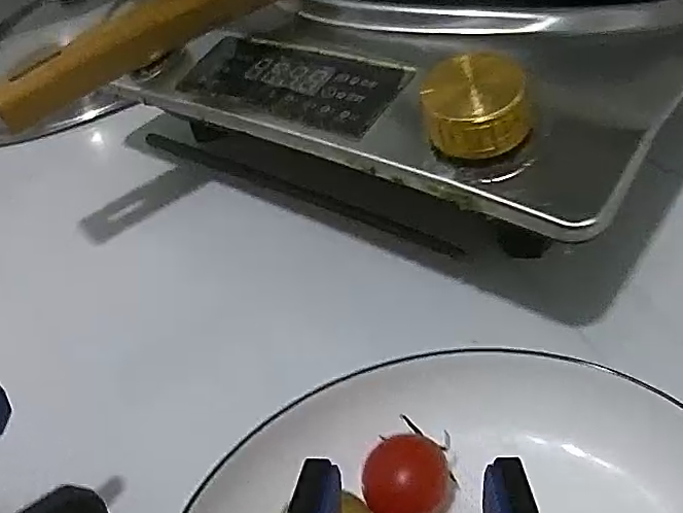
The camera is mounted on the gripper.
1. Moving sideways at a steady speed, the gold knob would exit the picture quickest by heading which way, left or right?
Right
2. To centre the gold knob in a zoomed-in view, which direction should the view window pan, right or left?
Right
